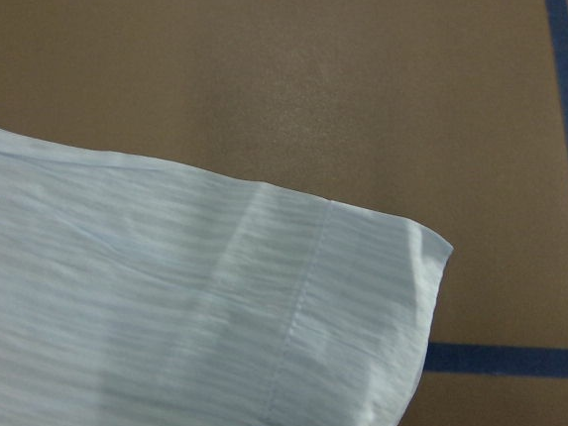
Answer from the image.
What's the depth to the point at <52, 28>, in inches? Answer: 8 inches
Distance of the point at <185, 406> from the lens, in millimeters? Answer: 159 millimeters
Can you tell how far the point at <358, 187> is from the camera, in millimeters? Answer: 182 millimeters
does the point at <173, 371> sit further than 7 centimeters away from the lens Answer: Yes
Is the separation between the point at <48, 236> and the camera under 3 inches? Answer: No
